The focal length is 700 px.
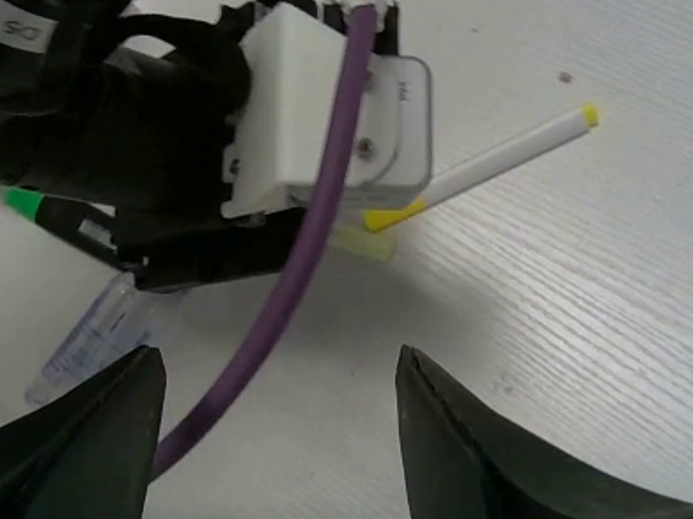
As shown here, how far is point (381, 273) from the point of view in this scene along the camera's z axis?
35.2 cm

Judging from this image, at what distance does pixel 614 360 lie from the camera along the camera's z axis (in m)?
0.309

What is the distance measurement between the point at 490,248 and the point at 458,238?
0.054 ft

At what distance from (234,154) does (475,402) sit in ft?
0.444

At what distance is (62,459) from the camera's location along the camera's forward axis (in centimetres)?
8.6

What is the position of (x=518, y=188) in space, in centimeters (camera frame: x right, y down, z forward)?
(8.3, -3.4, 34.4)

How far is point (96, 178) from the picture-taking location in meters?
0.219

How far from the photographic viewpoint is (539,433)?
31.0 cm

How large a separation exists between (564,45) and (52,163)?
10.27 inches

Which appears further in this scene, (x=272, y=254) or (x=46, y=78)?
(x=272, y=254)

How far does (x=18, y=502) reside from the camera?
0.240 ft

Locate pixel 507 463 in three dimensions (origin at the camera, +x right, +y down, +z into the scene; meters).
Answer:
(0.020, 0.025, 0.086)

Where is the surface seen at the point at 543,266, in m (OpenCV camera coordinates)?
(0.092, 0.004, 0.330)

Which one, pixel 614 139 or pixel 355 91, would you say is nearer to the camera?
pixel 355 91

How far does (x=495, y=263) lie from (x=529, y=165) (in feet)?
0.169

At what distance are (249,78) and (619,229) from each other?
0.639 ft

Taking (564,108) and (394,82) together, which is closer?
(394,82)

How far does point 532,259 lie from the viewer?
332 mm

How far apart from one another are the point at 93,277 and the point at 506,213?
23.8 cm

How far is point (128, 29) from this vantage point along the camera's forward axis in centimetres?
19.3

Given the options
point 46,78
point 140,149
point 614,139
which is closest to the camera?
point 46,78

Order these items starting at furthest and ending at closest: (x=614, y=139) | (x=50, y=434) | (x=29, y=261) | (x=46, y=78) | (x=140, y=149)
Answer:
(x=29, y=261) → (x=614, y=139) → (x=140, y=149) → (x=46, y=78) → (x=50, y=434)

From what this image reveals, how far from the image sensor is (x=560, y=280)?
1.069 ft
